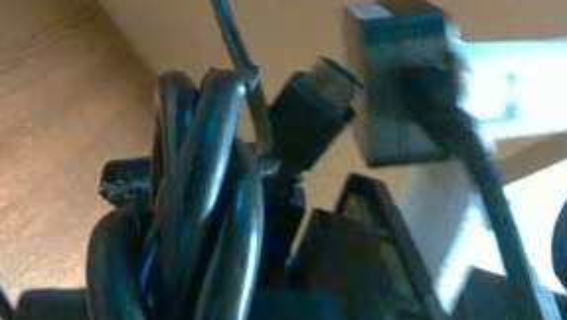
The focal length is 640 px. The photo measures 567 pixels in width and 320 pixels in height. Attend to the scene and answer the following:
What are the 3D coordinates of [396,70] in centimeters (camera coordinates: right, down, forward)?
(2.7, -2.3, 16.9)

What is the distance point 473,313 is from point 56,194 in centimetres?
46.8

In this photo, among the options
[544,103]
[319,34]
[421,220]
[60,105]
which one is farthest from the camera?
[319,34]

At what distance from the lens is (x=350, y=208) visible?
23.9 cm

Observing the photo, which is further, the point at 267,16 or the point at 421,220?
the point at 267,16

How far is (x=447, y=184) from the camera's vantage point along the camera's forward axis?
0.186 metres

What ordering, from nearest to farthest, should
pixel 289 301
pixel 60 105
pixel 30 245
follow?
pixel 289 301 < pixel 30 245 < pixel 60 105

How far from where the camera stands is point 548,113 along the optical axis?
174 millimetres

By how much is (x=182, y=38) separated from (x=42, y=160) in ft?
0.954

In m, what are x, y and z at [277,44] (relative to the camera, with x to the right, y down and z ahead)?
(-0.010, -0.140, 0.791)

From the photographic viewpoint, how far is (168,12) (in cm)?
79.8

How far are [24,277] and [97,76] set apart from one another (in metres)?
0.295

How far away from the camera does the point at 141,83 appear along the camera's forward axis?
31.31 inches

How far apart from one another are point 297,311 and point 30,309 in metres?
0.067

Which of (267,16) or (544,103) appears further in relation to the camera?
(267,16)

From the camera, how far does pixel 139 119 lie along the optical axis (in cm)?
75.2

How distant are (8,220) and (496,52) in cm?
45.7

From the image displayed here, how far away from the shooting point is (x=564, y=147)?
0.762 meters

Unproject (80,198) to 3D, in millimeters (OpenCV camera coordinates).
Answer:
(-198, 38, 603)

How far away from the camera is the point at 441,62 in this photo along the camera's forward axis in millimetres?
169

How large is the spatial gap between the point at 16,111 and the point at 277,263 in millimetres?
434

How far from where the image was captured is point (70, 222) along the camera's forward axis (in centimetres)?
57.8

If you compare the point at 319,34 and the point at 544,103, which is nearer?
the point at 544,103
